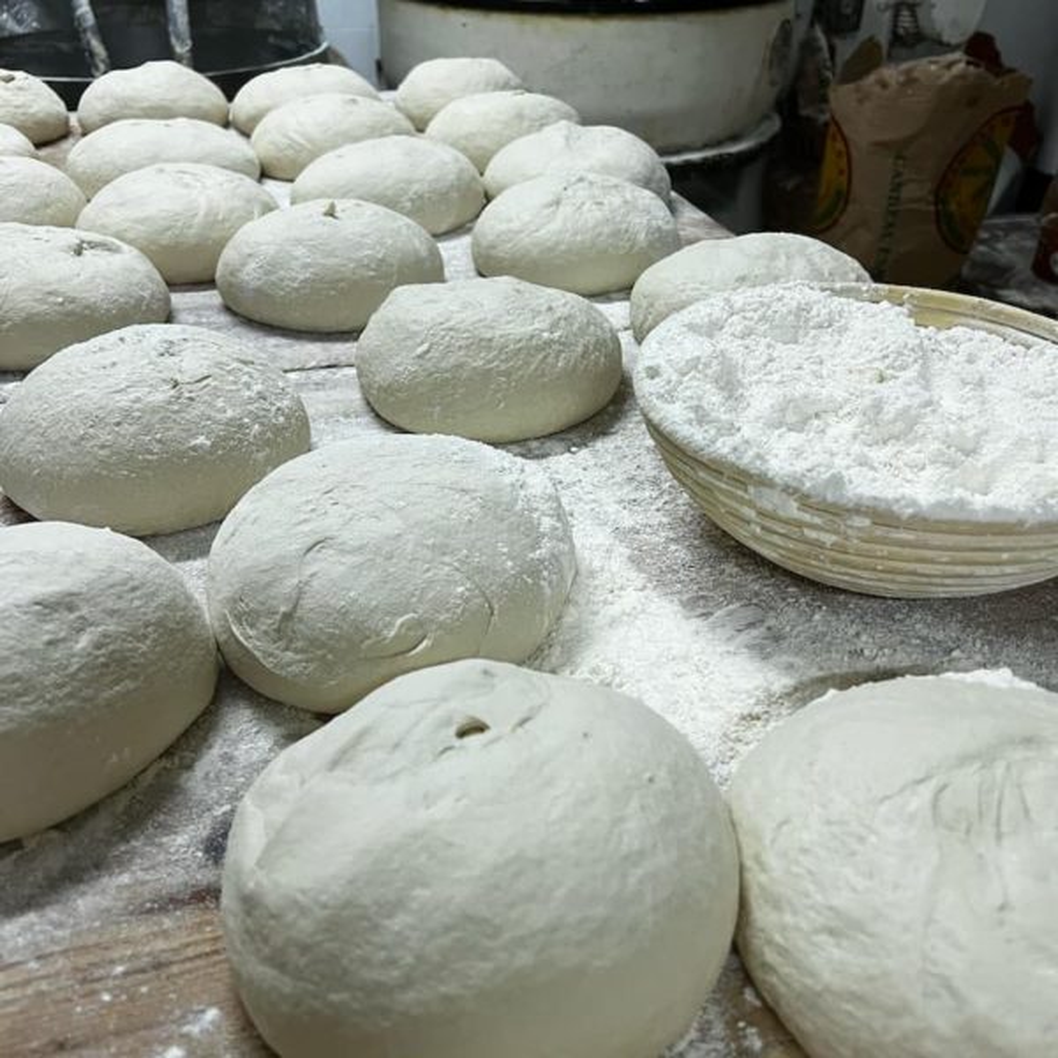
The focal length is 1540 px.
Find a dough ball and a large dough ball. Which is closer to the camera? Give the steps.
Dough ball: pixel (388, 566), depth ≈ 76.1 cm
Large dough ball: pixel (482, 875), depth ≈ 59.5 cm
Comparison: 59.5 < 76.1
Answer: large dough ball
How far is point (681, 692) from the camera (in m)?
0.782
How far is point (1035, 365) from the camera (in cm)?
88.6
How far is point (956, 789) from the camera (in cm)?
62.5
